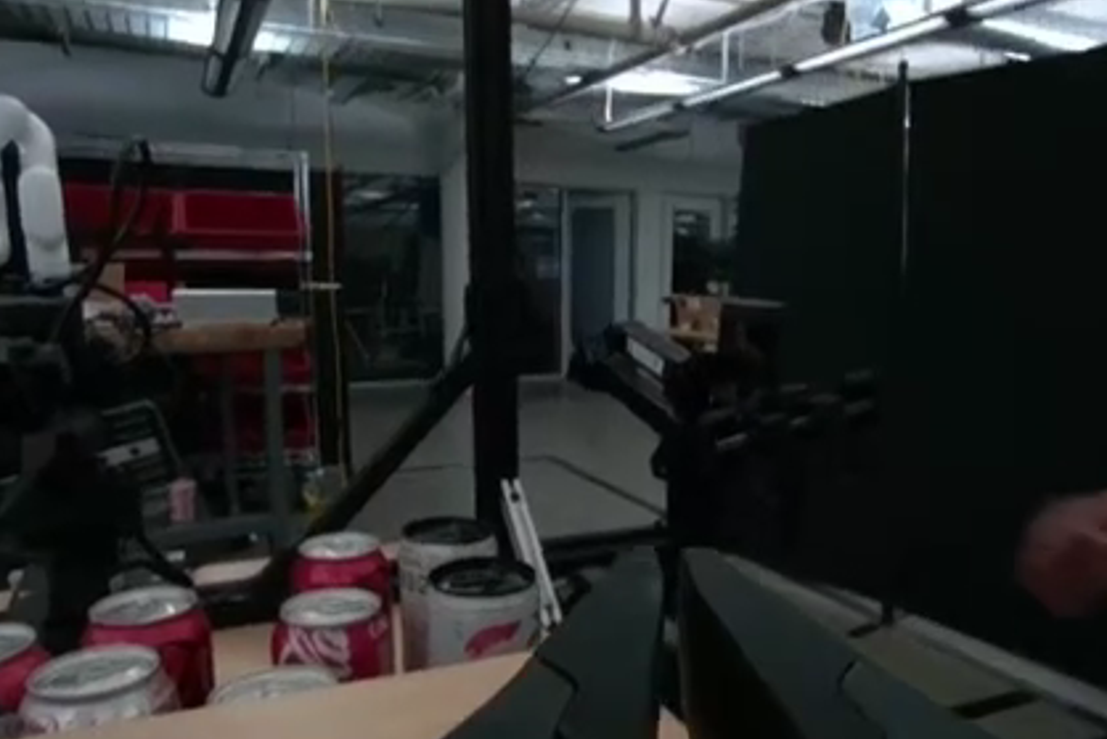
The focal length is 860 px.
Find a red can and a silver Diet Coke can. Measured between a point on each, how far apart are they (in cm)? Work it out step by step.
Red can: pixel (152, 618), depth ≈ 45.3 cm
Silver Diet Coke can: pixel (104, 684), depth ≈ 38.4 cm
Offset across the image ≈ 2.1 cm
Depth offset = 45.3 - 38.4 = 6.9 cm
Total distance = √(offset across the image² + depth offset²) = √(2.1² + 6.9²) = 7.2 cm
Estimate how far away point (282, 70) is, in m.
4.10
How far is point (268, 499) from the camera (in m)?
3.20
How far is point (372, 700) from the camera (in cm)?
32.8
